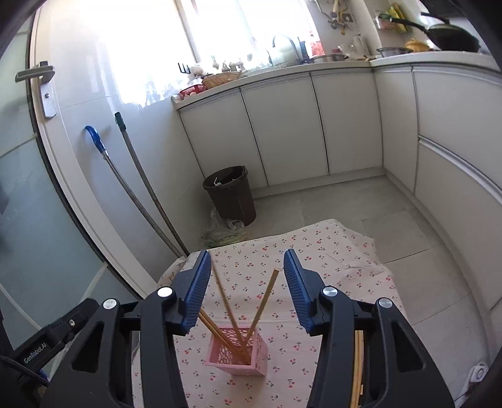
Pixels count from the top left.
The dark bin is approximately 9 inches in width.
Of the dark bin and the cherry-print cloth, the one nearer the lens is the cherry-print cloth.
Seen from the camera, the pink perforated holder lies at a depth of 10 inches.
